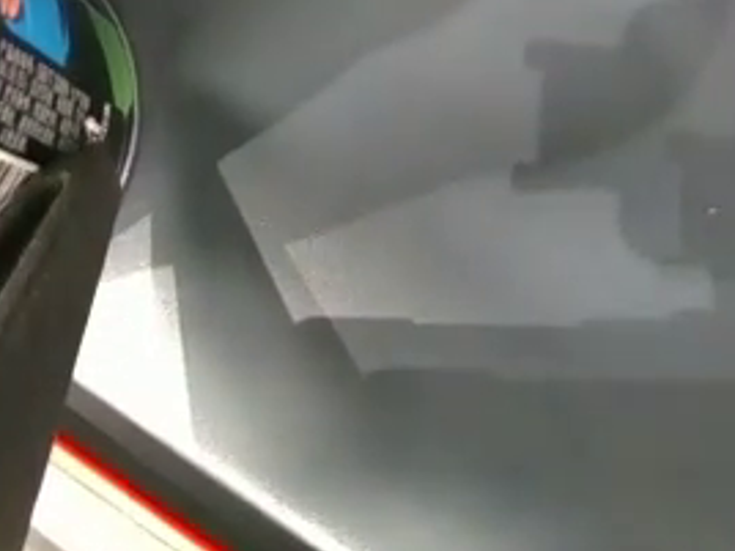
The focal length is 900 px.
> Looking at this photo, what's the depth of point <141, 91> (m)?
Around 0.148 m
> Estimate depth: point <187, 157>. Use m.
Around 0.150 m
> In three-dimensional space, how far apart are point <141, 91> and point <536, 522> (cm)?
Around 9.3 cm
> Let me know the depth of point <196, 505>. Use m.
Around 0.147 m
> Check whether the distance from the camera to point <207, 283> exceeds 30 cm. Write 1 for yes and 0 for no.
0
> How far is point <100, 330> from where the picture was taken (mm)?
Around 150 mm
